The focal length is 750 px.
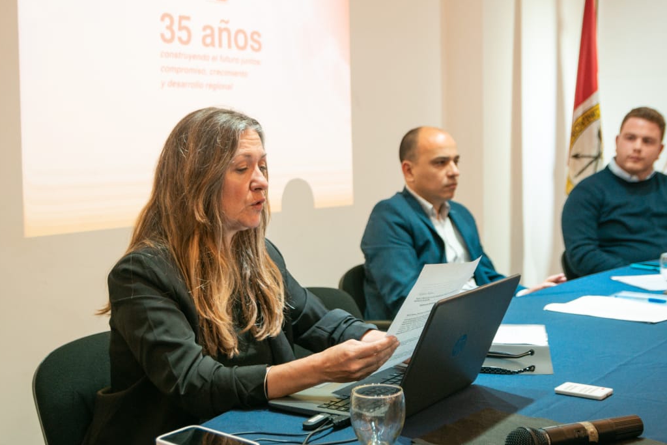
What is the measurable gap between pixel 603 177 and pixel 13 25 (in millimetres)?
2779

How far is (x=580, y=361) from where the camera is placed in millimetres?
1730

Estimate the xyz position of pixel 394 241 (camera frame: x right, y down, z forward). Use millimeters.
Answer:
(241, 74, 2936)

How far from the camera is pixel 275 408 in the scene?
148 centimetres

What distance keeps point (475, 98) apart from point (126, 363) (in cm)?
322

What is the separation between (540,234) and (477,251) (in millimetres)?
1960

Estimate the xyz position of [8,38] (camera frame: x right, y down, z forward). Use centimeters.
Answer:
(-107, -61, 249)

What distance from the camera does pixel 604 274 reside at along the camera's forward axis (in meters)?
2.99

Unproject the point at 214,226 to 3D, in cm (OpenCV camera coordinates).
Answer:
(-28, 1, 178)

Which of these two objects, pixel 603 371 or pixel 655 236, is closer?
pixel 603 371

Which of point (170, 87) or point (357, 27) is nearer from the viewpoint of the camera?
point (170, 87)

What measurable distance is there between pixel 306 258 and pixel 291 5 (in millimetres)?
1207

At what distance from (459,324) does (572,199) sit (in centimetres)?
255

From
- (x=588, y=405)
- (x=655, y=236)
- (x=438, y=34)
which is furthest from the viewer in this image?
(x=438, y=34)

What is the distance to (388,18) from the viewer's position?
4.04 meters

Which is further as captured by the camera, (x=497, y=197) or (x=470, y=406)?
(x=497, y=197)

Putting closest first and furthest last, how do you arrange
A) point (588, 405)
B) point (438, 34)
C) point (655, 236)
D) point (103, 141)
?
point (588, 405)
point (103, 141)
point (655, 236)
point (438, 34)

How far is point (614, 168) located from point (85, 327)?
8.61ft

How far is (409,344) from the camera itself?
1.55 metres

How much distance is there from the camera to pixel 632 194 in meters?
3.70

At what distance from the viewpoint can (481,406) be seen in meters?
1.44

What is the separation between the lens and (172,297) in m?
1.63

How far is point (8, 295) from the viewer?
2.55 m
